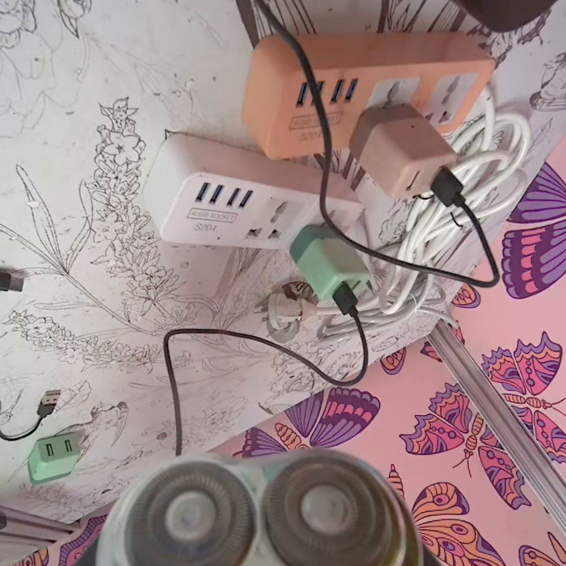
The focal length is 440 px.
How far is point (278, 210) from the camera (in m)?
0.287
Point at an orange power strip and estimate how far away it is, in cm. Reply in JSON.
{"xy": [374, 70], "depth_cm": 23.4}
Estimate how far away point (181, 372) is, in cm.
47.5
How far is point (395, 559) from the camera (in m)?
0.069
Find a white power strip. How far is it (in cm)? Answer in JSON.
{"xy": [222, 196], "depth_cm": 25.3}
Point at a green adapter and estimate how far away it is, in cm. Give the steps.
Position in the image: (330, 264)
Edges: (305, 278), (351, 248)
Size in pixels = sqrt((351 - 305)**2 + (278 - 248)**2) = 55 px
Physical size ~ 4.0 cm
Depth = focal length * physical size / size in pixels = 440 * 4.0 / 55 = 32.0 cm
